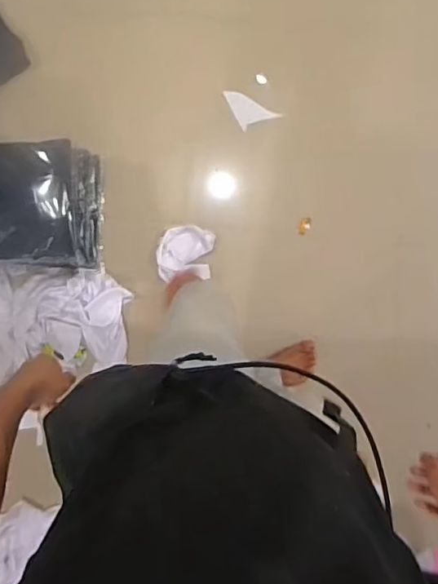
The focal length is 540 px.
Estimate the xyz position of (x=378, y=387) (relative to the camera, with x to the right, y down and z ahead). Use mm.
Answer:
(447, 266, 1571)

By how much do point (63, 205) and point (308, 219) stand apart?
654 millimetres

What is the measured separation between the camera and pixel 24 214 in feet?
4.336

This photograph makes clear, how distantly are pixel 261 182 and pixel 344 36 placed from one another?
1.568ft

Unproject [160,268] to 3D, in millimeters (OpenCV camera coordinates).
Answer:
(-162, -66, 1487)

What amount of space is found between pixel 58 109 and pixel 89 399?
131.3 cm

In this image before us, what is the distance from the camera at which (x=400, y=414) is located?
156.2cm

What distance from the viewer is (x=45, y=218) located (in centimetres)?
132.1

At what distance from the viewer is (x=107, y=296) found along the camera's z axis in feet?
4.894

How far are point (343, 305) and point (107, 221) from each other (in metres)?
0.708

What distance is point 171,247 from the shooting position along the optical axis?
1.472 metres

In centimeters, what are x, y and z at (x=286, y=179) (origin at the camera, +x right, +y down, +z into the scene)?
(19.1, -32.0, 152.9)

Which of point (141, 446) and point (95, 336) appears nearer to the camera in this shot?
point (141, 446)

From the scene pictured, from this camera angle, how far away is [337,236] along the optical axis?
1.557 metres

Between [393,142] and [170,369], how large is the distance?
1246mm

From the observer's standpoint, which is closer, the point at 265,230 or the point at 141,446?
the point at 141,446

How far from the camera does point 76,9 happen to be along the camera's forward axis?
1.548 meters

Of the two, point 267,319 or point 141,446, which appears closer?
point 141,446

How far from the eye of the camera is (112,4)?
154.9cm

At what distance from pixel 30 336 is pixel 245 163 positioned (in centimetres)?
76.7

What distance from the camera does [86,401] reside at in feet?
1.734
